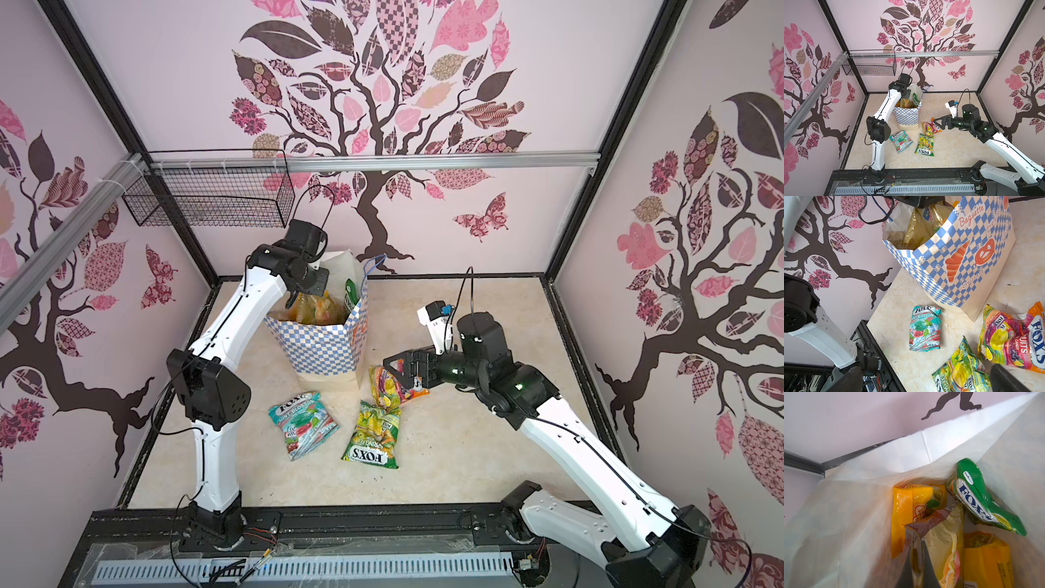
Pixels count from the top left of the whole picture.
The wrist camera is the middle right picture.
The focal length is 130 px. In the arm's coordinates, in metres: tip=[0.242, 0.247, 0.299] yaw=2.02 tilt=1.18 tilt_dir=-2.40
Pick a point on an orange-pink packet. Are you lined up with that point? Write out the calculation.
Orange-pink packet: at (1024, 340)
Where the gripper would land if lowered vertically: (1000, 388)
Gap right in the picture ≈ 0.074 m
Gap up in the picture ≈ 0.069 m
Picture right, in the arm's axes = (cos(yaw), sin(yaw)) = (cos(2.02), sin(2.02)) = (-0.434, 0.901)
Picture up, in the arm's axes = (-sin(yaw), cos(yaw)) = (-0.901, -0.434)
Move = gap right × picture right + gap up × picture up = 0.074 × (-0.434, 0.901) + 0.069 × (-0.901, -0.434) = (-0.094, 0.037) m
Target = tip + move = (0.242, 0.247) + (-0.094, 0.037) = (0.148, 0.284) m
Distance to move = √((-0.094)² + 0.037²) = 0.101 m
Lined up (within 0.02 m)? 0.101 ≥ 0.02, so no
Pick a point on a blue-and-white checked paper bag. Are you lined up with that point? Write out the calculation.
Blue-and-white checked paper bag: at (963, 262)
Where the gripper would land if lowered vertically: (1000, 388)
Gap right in the picture ≈ 0.025 m (measured parallel to the ground, though from here the point appears left of the landing spot)
Gap up in the picture ≈ 0.178 m
Picture right, in the arm's axes = (cos(yaw), sin(yaw)) = (cos(2.02), sin(2.02)) = (-0.434, 0.901)
Picture up, in the arm's axes = (-sin(yaw), cos(yaw)) = (-0.901, -0.434)
Move = gap right × picture right + gap up × picture up = 0.025 × (-0.434, 0.901) + 0.178 × (-0.901, -0.434) = (-0.171, -0.055) m
Target = tip + move = (0.242, 0.247) + (-0.171, -0.055) = (0.071, 0.192) m
Distance to move = √((-0.171)² + (-0.055)²) = 0.180 m
Lined up (within 0.02 m)? 0.180 ≥ 0.02, so no
